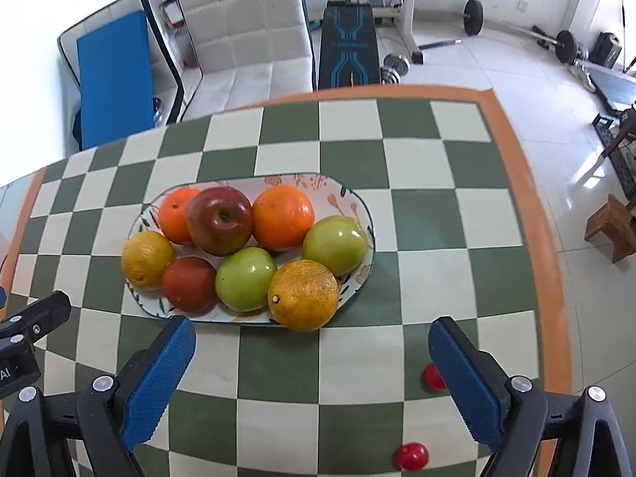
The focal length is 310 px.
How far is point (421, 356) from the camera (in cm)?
25.9
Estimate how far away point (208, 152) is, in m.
0.387
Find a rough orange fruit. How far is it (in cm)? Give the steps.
Location: (306, 294)
Opposite edges: (287, 328), (319, 263)
Size in pixels = √((319 − 287)² + (328 − 263)²) = 72 px
Real size ≈ 5.5 cm
Depth = focal length × real size ÷ size in pixels = 310 × 5.5 ÷ 72 = 23.7 cm
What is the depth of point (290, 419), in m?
0.250
